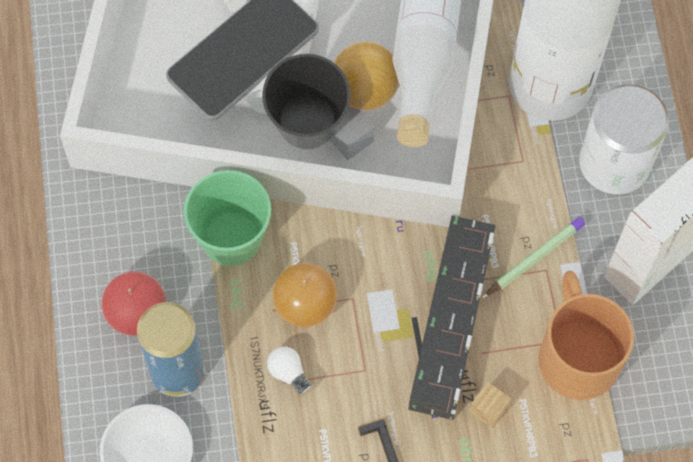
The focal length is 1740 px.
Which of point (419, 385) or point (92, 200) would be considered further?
point (92, 200)

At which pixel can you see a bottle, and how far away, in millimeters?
[423,61], 1688 millimeters

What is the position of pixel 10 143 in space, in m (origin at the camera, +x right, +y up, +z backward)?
(-0.477, 0.125, -2.466)

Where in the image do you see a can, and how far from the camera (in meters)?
(171,349), 1.569 meters

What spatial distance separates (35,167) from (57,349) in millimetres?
787

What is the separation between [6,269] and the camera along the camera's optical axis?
239.5cm

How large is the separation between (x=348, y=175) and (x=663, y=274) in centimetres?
33.0

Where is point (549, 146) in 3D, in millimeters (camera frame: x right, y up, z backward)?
(210, 88, -1792)

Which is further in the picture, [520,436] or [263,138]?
[263,138]

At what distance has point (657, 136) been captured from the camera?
1.678m

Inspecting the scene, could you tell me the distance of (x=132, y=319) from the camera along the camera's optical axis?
5.474ft

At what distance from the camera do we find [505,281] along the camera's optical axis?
1.725 m

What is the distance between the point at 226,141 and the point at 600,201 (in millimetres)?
389

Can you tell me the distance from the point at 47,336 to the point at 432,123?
2.596 ft

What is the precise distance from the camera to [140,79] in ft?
5.950

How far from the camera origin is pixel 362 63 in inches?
67.48

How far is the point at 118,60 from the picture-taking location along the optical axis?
5.976ft

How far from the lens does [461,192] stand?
5.544 feet
